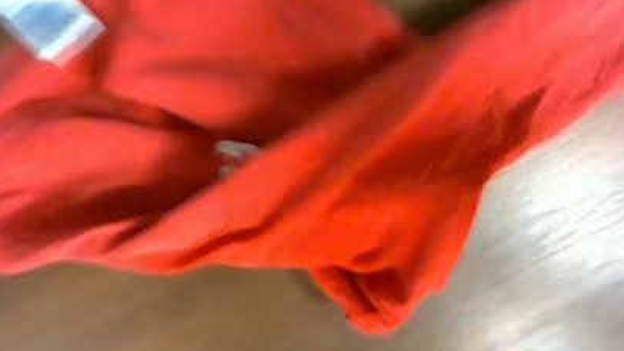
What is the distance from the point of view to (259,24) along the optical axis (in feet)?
0.952

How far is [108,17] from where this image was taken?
0.270 m

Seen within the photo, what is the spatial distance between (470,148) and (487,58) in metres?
0.053

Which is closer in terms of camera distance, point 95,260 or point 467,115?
point 95,260

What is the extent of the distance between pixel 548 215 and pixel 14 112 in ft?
1.095

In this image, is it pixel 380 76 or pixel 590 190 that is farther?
pixel 590 190

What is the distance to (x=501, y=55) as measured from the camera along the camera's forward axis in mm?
310

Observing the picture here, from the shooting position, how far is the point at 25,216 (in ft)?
0.869

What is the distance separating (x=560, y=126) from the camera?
335 millimetres

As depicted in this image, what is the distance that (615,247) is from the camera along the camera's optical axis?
1.192ft

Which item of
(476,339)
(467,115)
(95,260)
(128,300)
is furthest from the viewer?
(476,339)

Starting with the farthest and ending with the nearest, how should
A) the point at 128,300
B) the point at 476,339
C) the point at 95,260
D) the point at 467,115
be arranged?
the point at 476,339 → the point at 467,115 → the point at 128,300 → the point at 95,260

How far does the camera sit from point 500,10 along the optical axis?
31.1 centimetres

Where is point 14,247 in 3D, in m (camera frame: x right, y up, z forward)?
(-0.159, -0.039, 0.259)

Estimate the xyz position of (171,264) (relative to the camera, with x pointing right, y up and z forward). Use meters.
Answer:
(-0.078, -0.050, 0.275)

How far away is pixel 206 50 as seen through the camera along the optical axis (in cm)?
28.2

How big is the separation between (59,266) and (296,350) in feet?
0.492

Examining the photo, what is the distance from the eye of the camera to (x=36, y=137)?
26.5 cm

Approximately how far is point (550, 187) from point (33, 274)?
328 millimetres

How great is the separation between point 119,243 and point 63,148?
0.199ft

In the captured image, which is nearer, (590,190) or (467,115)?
(467,115)

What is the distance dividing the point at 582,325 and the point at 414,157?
0.190 m

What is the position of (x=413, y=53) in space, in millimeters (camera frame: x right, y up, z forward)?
(58, 71, 304)
